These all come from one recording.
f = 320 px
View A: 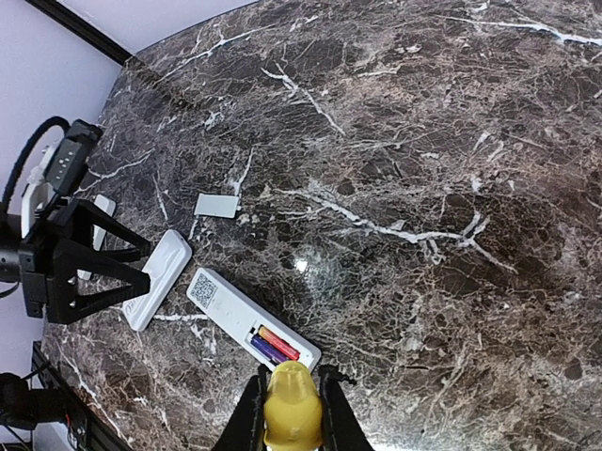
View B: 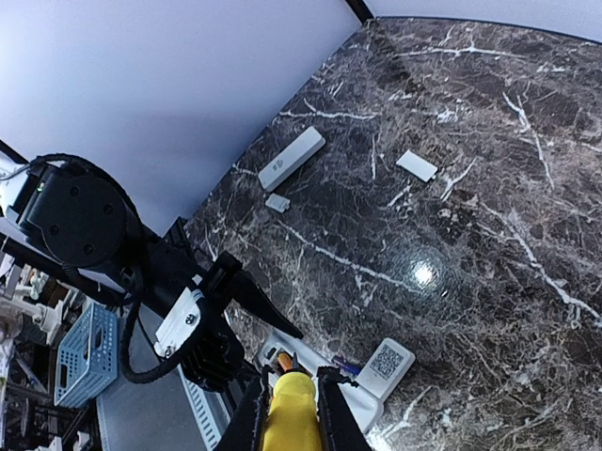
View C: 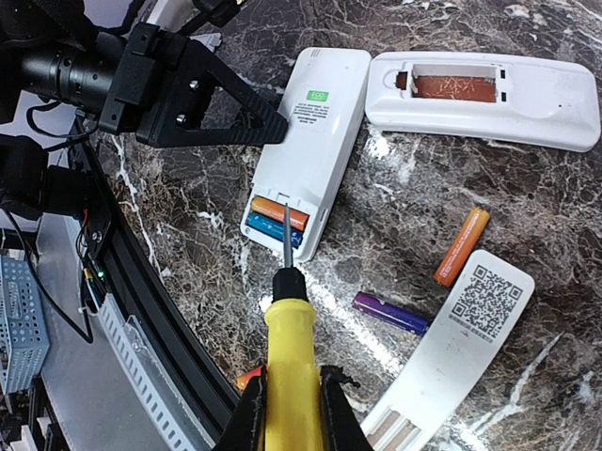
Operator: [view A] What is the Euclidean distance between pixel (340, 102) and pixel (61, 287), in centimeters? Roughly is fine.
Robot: 30
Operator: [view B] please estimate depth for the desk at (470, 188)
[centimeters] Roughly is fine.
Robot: 34
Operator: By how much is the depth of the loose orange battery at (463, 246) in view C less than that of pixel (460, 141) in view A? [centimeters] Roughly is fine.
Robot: 10
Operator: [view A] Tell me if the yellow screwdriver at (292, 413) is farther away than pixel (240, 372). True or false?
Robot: false
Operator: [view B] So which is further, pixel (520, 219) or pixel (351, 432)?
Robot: pixel (520, 219)
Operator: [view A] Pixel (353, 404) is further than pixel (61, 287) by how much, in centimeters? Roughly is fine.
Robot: 4
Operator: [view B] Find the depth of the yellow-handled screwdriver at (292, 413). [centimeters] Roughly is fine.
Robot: 7
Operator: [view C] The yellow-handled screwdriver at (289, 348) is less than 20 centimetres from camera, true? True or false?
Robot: true
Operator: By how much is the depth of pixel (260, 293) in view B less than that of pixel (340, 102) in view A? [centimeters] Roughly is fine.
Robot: 6
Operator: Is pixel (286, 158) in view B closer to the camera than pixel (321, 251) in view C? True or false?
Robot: false
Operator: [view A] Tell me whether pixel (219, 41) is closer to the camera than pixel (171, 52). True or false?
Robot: true
